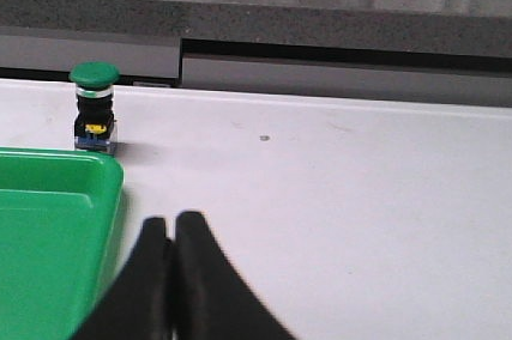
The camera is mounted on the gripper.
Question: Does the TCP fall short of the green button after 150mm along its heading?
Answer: Yes.

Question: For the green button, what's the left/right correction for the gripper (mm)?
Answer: Left 63mm.

